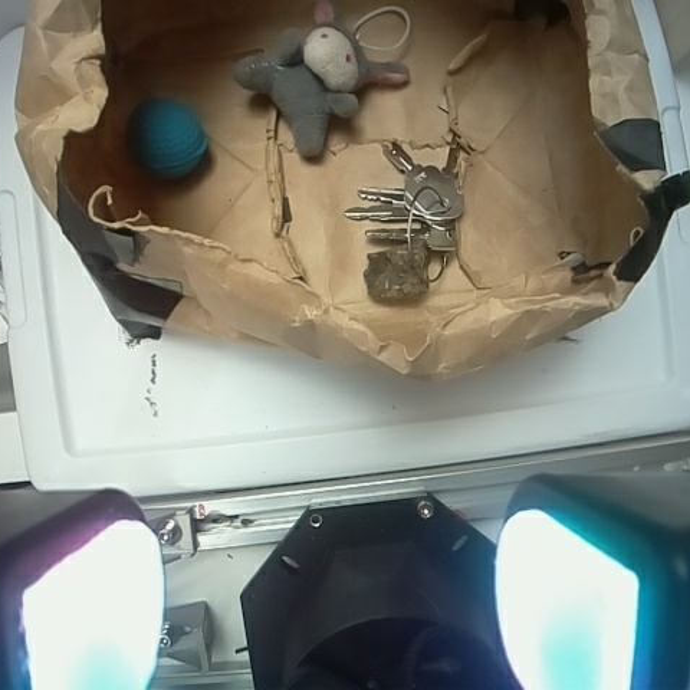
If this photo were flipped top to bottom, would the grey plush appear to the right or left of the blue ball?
Right.

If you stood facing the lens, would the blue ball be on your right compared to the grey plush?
Yes.

